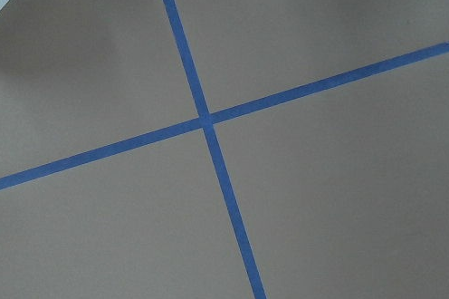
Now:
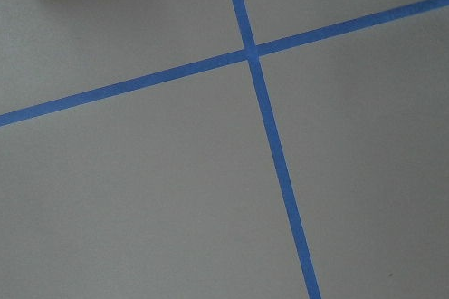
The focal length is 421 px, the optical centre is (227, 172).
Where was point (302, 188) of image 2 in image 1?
[261, 248]
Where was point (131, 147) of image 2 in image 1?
[93, 216]
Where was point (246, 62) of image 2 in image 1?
[201, 130]
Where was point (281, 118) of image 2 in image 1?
[237, 182]
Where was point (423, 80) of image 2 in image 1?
[369, 141]
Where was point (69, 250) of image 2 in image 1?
out of view
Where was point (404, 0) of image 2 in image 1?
[347, 66]
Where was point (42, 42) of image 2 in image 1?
[1, 117]
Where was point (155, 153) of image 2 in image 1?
[116, 221]
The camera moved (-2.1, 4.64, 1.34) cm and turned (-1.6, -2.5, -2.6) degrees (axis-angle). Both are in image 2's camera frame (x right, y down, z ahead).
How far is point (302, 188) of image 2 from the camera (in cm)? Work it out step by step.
In image 1: (261, 248)
Lens distortion: small
Corrected for the turn = (261, 248) rotated by (1.6, 2.5, 2.6) degrees = (276, 238)
Parallax in y = 238 - 188 = 50 px
Pixels from centre = 238 - 172 = 66 px
Depth = (focal length * move down - pixels from centre * move ahead) / parallax = (421 * 4.64 - 66 * 1.34) / 50 = (1953.44 - 88.44) / 50 = 1865 / 50 = 37.3 cm
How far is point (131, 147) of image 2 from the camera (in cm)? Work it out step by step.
In image 1: (93, 216)
Lens distortion: small
Corrected for the turn = (93, 216) rotated by (1.6, 2.5, 2.6) degrees = (112, 198)
Parallax in y = 198 - 147 = 51 px
Pixels from centre = 198 - 172 = 26 px
Depth = (focal length * move down - pixels from centre * move ahead) / parallax = (421 * 4.64 - 26 * 1.34) / 51 = (1953.44 - 34.84) / 51 = 1918.6 / 51 = 37.6 cm
